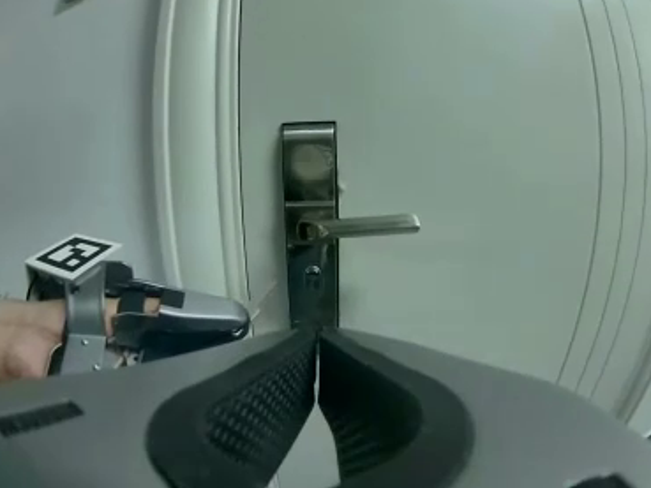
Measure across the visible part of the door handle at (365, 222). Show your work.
Physical size ≈ 16.4 cm
Endpoints: (284, 226), (418, 221)
Size in the image = √((418 - 284)² + (226 - 221)²) = 134 px
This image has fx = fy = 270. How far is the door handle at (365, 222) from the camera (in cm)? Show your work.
Distance from the camera = focal length · physical size / size in the image = 270 · 16.4 / 134 = 33.0 cm
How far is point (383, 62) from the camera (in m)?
0.32
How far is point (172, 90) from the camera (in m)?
0.32
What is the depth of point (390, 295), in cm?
35.1
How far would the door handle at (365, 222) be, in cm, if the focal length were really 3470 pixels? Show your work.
Distance from the camera = focal length · physical size / size in the image = 3470 · 16.4 / 134 = 424.7 cm
